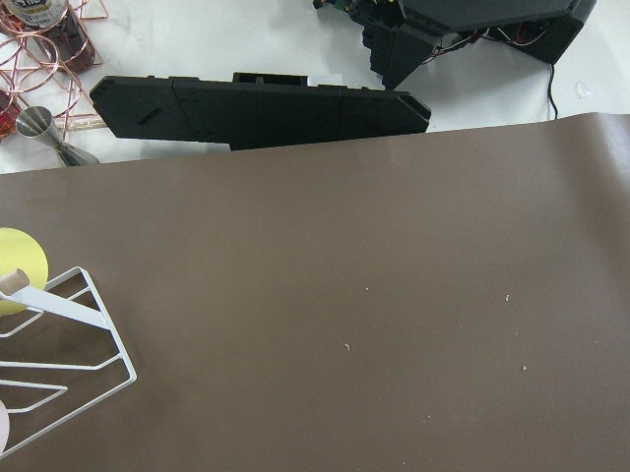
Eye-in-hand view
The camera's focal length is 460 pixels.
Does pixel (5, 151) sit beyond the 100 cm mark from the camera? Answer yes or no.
no
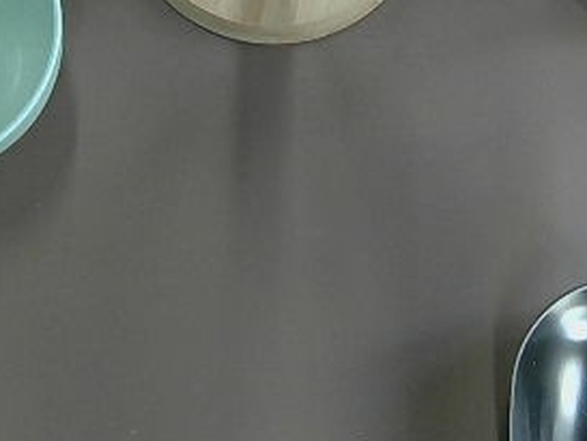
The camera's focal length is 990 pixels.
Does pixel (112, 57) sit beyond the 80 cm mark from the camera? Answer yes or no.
no
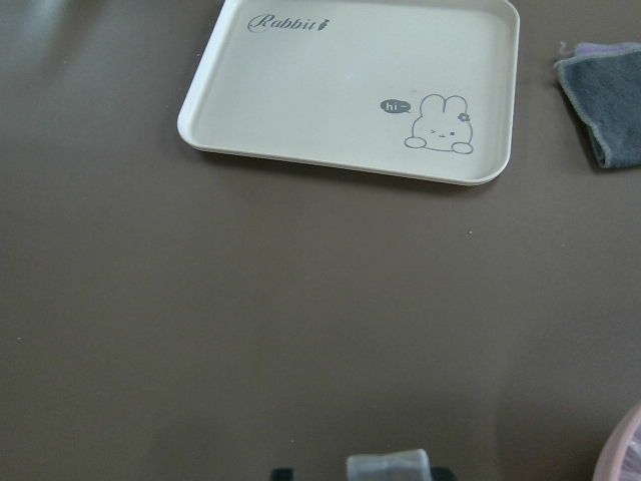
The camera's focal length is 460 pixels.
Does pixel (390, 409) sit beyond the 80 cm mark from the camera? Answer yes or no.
no
